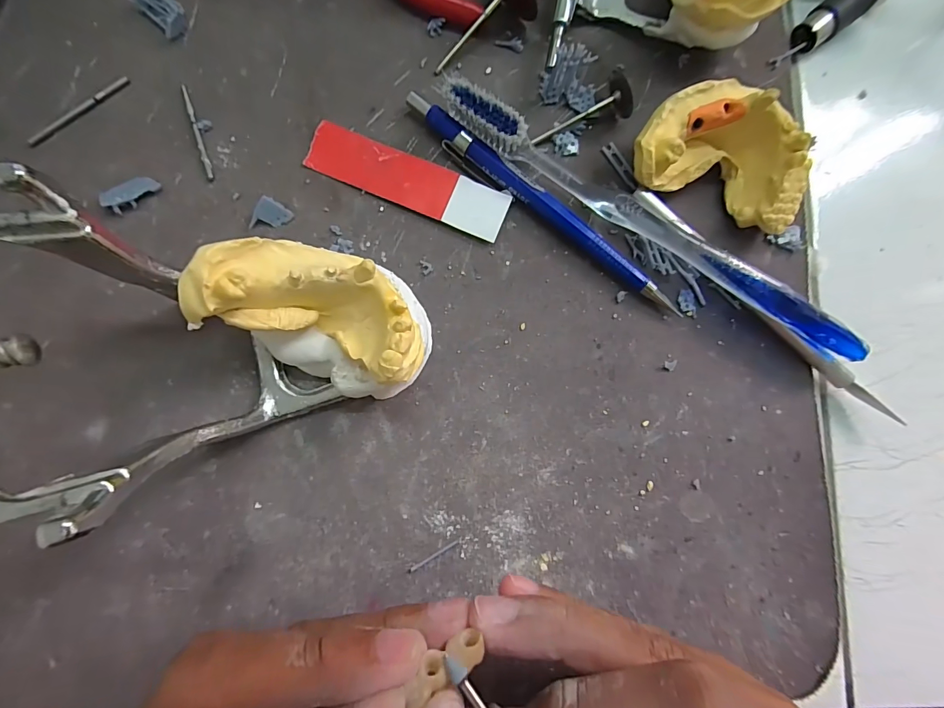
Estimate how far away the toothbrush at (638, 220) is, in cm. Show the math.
Edge pixels: (440, 90), (856, 360)
Real size parallel to the image plane ≈ 19.8 cm
Apparent size = sqrt((856 - 440)^2 + (360 - 90)^2) = 496 px
Focal length ≈ 420 px
Depth = focal length * real size / apparent size = 420 * 19.8 / 496 = 16.8 cm
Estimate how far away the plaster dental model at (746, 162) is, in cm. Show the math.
Edge pixels: (649, 117), (808, 185)
Real size parallel to the image plane ≈ 6.9 cm
Apparent size = sqrt((808 - 649)^2 + (185 - 117)^2) = 173 px
Depth = focal length * real size / apparent size = 420 * 6.9 / 173 = 16.8 cm
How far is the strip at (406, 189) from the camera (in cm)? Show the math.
Edge pixels: (311, 140), (503, 220)
Real size parallel to the image plane ≈ 8.5 cm
Apparent size = sqrt((503 - 311)^2 + (220 - 140)^2) = 208 px
Depth = focal length * real size / apparent size = 420 * 8.5 / 208 = 17.2 cm
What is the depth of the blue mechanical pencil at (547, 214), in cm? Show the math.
Edge pixels: (406, 100), (678, 311)
Real size parallel to the image plane ≈ 14.0 cm
Apparent size = sqrt((678 - 406)^2 + (311 - 100)^2) = 344 px
Depth = focal length * real size / apparent size = 420 * 14.0 / 344 = 17.1 cm
